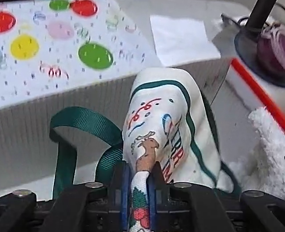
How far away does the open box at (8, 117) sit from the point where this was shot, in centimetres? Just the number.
20.9
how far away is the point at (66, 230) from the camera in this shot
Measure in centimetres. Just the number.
7.2
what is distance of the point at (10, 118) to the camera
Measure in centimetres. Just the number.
21.0
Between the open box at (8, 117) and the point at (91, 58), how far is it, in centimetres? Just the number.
20.8
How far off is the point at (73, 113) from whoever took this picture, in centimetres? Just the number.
22.4
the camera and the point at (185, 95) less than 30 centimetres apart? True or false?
True.
